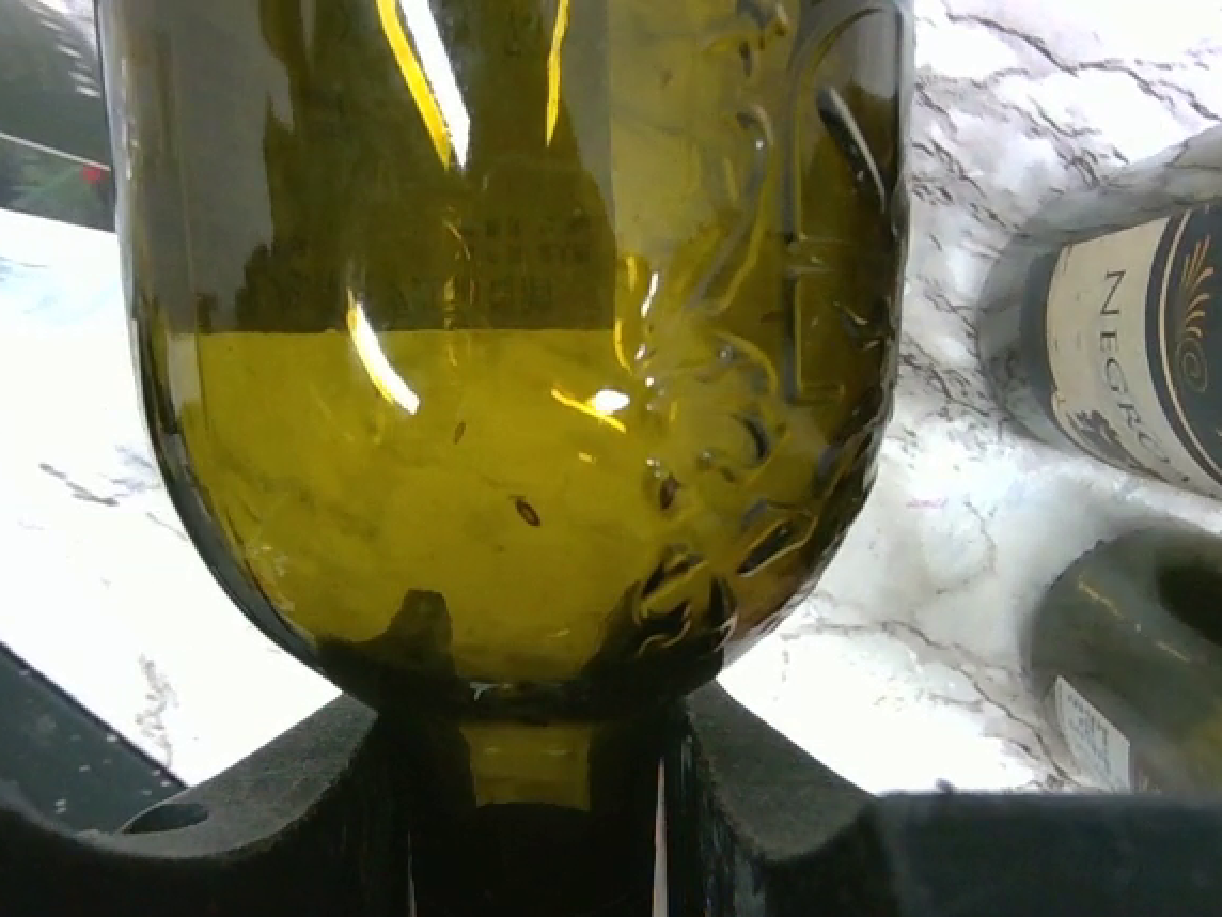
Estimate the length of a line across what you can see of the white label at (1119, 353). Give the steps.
Physical span ≈ 4.7 cm
Edge pixels: (1090, 240), (1152, 475)
Span in pixels = √((1152 − 1090)² + (475 − 240)²) = 243 px
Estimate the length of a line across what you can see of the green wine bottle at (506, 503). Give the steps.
Physical span ≈ 6.6 cm
Edge pixels: (176, 503), (862, 503)
Span in pixels = 862 − 176 = 686 px
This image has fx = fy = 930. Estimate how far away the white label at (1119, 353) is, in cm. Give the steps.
Depth = focal length × physical span / span in pixels = 930 × 4.7 / 243 = 18.0 cm
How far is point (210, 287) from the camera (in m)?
0.077
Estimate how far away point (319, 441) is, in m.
0.077
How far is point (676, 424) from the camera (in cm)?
7.6
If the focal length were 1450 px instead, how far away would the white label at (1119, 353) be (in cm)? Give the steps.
Depth = focal length × physical span / span in pixels = 1450 × 4.7 / 243 = 28.0 cm
